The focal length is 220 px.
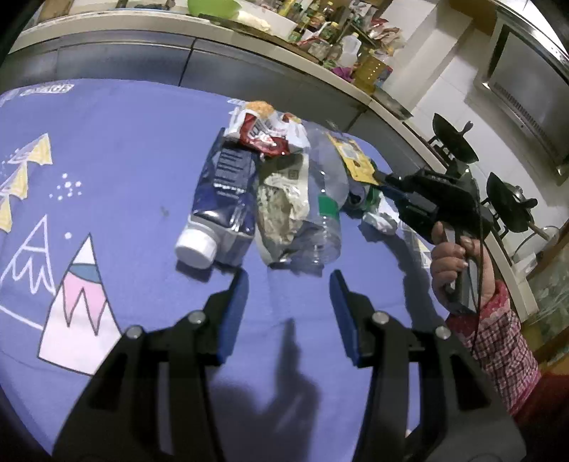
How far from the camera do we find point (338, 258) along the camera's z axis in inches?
9.38

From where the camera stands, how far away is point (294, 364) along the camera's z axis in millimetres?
146

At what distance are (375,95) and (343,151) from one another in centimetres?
87.8

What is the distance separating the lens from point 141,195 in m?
0.16

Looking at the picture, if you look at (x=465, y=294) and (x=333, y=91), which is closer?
(x=465, y=294)

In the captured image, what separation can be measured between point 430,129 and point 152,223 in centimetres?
144.8

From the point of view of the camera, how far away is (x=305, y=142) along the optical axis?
0.20 metres

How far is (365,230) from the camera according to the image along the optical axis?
299 mm

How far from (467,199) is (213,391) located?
12.26 inches

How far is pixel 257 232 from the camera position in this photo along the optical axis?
0.20 metres

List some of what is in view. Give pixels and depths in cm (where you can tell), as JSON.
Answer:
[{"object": "yellow packet", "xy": [354, 160], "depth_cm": 26.8}, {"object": "white cap", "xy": [197, 245], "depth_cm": 12.8}, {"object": "purple printed cloth", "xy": [117, 149], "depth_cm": 17.0}, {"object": "red checked sleeve", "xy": [498, 348]}, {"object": "crumpled pale wrapper", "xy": [281, 203], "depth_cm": 18.1}, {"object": "green label", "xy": [324, 199], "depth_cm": 20.1}]

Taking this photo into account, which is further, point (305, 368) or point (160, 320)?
point (305, 368)

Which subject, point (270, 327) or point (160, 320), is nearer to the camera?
point (160, 320)

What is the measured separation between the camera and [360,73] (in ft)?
3.09

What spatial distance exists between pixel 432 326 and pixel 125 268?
382 mm

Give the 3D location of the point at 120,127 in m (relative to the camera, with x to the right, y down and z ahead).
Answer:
(-0.202, -0.119, 0.186)

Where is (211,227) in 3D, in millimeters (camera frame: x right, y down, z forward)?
(-48, 1, 132)

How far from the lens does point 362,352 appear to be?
6.4cm
